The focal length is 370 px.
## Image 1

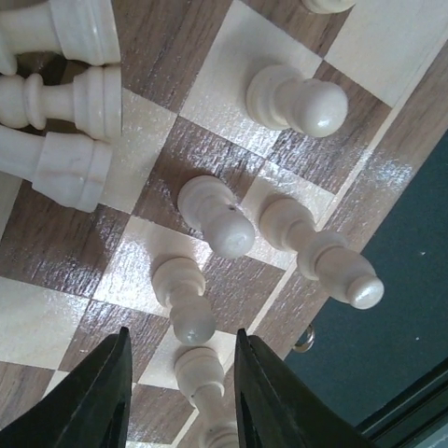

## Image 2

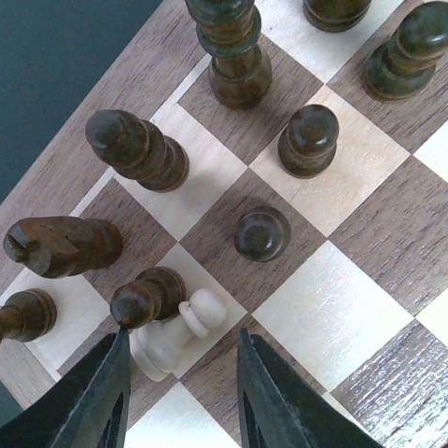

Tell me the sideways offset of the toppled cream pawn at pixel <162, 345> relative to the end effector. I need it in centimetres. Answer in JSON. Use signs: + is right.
{"right_cm": -0.6}

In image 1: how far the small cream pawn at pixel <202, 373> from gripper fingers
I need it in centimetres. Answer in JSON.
{"answer_cm": 3.5}

